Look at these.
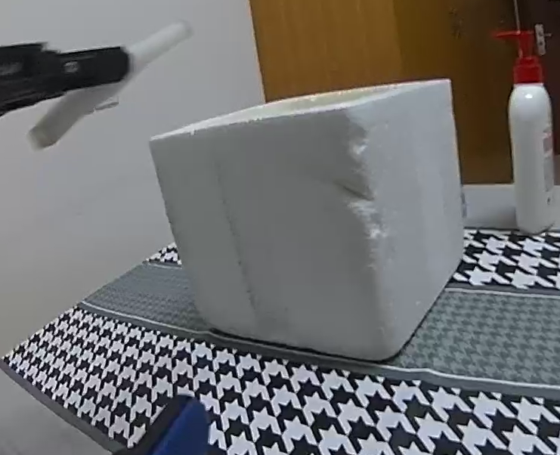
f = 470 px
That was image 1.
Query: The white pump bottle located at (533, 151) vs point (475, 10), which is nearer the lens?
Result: The white pump bottle located at (533, 151).
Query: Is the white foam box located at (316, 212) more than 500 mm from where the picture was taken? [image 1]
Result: No.
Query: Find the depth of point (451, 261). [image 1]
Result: Around 350 mm.
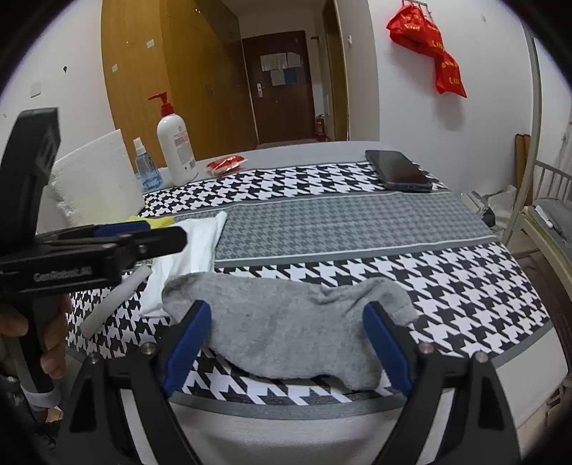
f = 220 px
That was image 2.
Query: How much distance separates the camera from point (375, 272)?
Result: Around 163 mm.
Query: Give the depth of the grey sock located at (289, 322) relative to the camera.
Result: Around 125 mm.
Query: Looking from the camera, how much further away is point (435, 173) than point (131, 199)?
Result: Around 856 mm.
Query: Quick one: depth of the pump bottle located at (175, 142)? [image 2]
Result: Around 335 mm.
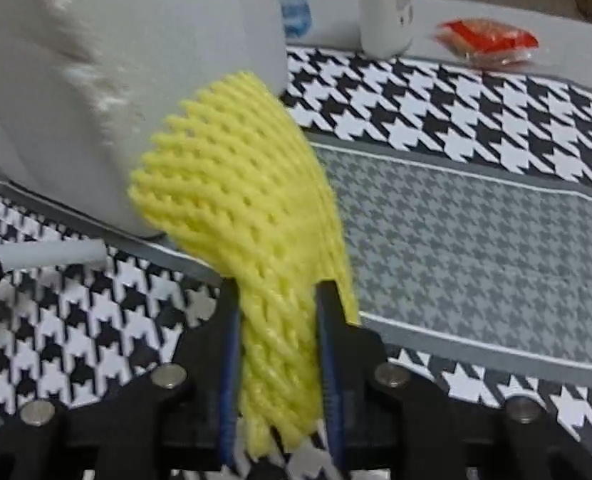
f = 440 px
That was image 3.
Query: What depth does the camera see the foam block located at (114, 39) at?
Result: Around 149 mm.
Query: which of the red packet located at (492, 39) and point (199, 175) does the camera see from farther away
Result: The red packet located at (492, 39).
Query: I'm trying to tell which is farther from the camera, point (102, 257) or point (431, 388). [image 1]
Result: Point (102, 257).
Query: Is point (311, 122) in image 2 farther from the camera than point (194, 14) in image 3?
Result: Yes.
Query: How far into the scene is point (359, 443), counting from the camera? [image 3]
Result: Around 71 mm.
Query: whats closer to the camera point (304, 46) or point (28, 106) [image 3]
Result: Point (28, 106).
